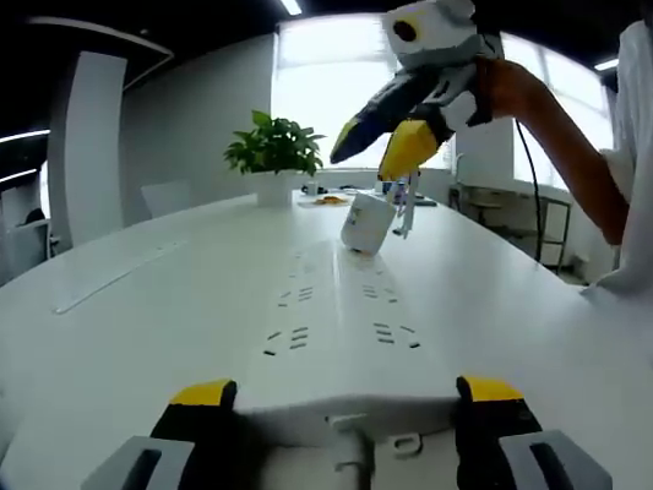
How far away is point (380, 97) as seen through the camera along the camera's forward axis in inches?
8.15

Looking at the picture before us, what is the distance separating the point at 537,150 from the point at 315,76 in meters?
2.494

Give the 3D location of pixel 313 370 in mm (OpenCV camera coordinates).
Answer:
(-5, 44, 84)

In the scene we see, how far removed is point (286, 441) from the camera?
0.234 feet

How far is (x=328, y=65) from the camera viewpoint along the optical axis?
2170 millimetres

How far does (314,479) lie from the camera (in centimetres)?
5.8

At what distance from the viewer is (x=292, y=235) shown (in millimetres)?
436

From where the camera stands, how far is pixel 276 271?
27.3cm

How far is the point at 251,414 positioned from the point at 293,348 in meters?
0.034

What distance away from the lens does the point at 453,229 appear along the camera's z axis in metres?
0.464

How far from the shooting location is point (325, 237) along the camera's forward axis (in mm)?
414

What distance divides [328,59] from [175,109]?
178.5cm

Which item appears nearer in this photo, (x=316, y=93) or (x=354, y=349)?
(x=354, y=349)

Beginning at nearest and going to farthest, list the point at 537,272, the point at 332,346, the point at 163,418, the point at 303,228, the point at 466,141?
the point at 163,418 < the point at 332,346 < the point at 537,272 < the point at 303,228 < the point at 466,141

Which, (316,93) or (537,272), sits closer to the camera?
(537,272)

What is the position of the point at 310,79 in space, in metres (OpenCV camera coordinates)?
(-0.179, -1.684, 2.239)

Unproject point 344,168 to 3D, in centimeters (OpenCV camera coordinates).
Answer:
(17.3, -74.5, 244.6)

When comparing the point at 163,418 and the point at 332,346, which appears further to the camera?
the point at 332,346

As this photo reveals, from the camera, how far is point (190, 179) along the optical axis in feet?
8.343

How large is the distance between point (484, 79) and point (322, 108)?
2.497 metres

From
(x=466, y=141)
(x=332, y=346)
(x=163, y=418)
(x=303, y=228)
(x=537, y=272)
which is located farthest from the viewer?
(x=466, y=141)

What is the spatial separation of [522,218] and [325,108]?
2.327 m

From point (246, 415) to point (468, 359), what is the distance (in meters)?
0.122
